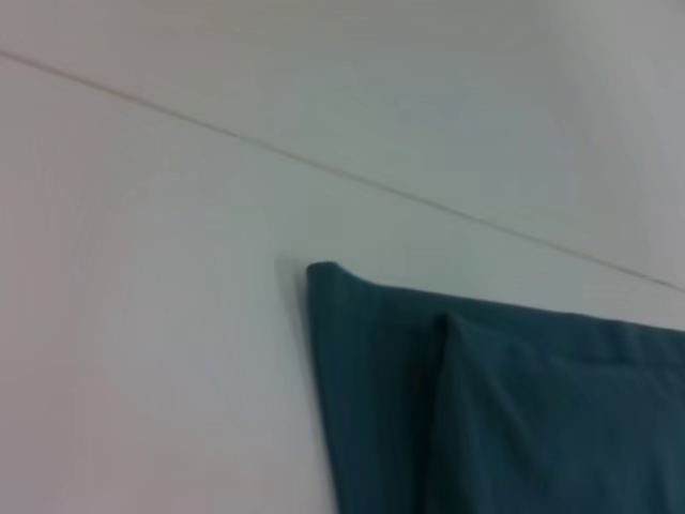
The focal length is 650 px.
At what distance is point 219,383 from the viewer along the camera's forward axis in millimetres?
223

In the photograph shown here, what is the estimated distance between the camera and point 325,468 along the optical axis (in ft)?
0.73

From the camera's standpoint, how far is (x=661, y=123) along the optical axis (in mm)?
585

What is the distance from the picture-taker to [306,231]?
287 mm

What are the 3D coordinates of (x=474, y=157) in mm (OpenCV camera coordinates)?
(84, -63, 395)

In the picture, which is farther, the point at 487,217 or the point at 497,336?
the point at 487,217

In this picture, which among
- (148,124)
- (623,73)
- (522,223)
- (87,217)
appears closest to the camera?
(87,217)

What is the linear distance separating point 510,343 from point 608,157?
0.25m

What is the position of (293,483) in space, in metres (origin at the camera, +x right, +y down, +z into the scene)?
(-0.013, 0.072, 0.213)

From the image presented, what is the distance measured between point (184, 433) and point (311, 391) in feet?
0.17

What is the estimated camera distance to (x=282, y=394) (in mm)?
232

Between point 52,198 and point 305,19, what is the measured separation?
0.22 m

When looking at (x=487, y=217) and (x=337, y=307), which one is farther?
(x=487, y=217)

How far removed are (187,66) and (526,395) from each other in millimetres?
220

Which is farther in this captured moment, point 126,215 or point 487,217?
point 487,217

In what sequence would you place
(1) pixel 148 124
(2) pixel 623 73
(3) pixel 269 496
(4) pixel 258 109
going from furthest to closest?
(2) pixel 623 73 → (4) pixel 258 109 → (1) pixel 148 124 → (3) pixel 269 496

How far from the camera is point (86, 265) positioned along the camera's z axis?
0.23 meters

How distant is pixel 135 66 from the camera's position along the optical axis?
30.0 cm

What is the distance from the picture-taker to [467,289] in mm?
316

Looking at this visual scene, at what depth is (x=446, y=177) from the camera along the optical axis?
1.208 ft

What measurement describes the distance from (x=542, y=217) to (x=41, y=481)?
0.30m

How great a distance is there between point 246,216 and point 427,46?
245 millimetres

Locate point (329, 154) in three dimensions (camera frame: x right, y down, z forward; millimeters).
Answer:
(-3, -54, 329)
